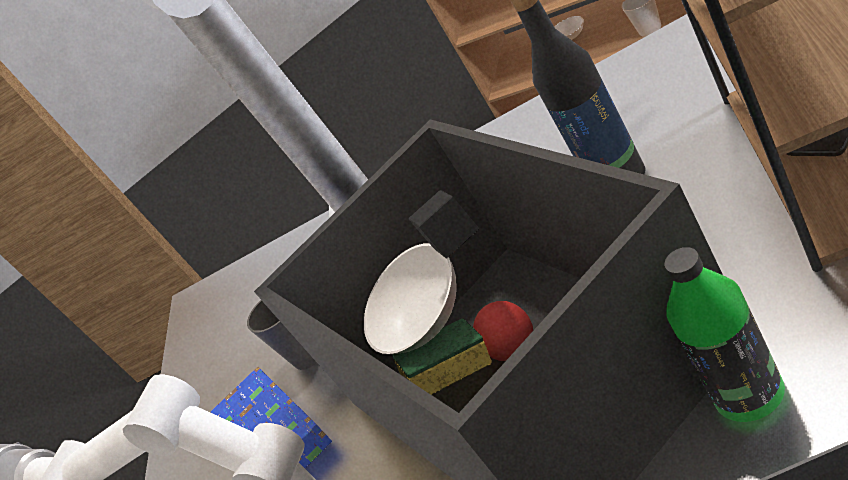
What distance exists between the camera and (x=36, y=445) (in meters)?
2.850

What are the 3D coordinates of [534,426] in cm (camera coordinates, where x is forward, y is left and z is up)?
(85.0, -9.6, -16.3)

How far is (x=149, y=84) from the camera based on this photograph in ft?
12.445

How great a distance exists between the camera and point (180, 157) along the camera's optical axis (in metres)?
3.851

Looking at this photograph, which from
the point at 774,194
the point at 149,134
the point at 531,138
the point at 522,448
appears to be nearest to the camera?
the point at 522,448

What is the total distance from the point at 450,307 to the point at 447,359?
0.189 feet

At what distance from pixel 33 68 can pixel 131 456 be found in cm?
291.8

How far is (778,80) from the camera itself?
39.16 inches

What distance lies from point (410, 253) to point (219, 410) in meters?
0.368

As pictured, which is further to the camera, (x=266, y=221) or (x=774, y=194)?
(x=266, y=221)

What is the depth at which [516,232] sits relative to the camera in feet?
4.039

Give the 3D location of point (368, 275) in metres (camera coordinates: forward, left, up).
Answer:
(1.186, 0.068, -0.043)

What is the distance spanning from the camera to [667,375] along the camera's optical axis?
36.87 inches

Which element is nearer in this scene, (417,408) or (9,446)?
(417,408)

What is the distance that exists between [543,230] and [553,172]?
5.97 inches

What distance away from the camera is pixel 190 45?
3.817m

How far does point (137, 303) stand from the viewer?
2.647 metres
